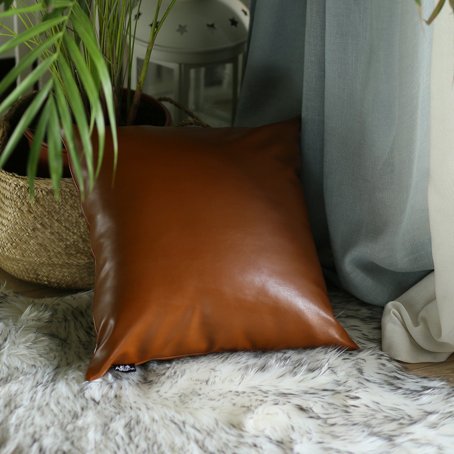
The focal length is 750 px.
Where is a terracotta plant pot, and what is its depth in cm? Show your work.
Location: (144, 106)
Edge pixels: (39, 159), (166, 107)
Apparent size = √((166 - 39)² + (159 - 107)²) = 137 px
Actual size ≈ 26.3 cm
Distance = focal length × actual size / apparent size = 750 × 26.3 / 137 = 144.0 cm
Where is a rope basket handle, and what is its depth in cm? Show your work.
Location: (186, 111)
Edge pixels: (159, 96), (210, 127)
Apparent size = √((210 - 159)² + (127 - 96)²) = 60 px
Actual size ≈ 11.4 cm
Distance = focal length × actual size / apparent size = 750 × 11.4 / 60 = 142.5 cm
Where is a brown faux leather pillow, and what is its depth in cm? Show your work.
Location: (203, 246)
Edge pixels: (133, 128), (264, 348)
Apparent size = √((264 - 133)² + (348 - 128)²) = 256 px
Actual size ≈ 39.3 cm
Distance = focal length × actual size / apparent size = 750 × 39.3 / 256 = 115.1 cm
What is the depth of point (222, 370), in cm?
114.3
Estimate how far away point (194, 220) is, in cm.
114.4
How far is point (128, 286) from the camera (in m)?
1.122
